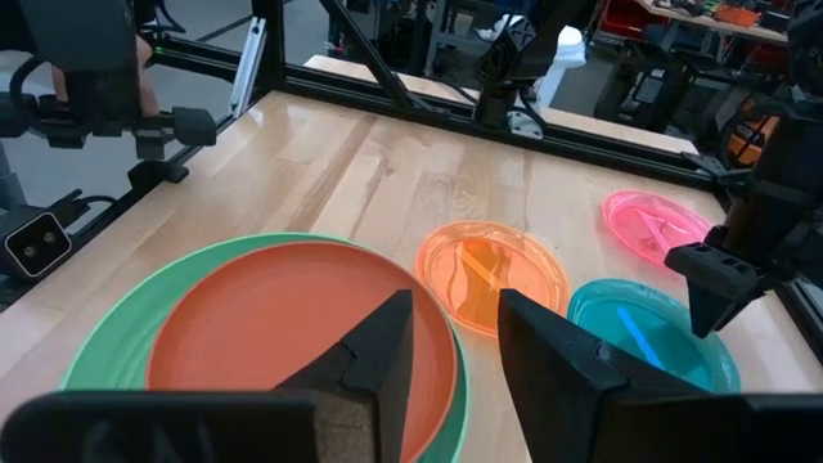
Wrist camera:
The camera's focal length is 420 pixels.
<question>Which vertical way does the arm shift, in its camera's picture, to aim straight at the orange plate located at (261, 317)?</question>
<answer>Down.</answer>
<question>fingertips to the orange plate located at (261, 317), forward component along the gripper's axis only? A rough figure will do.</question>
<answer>About 171 mm.</answer>
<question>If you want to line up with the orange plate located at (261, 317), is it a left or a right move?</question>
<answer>Left.</answer>
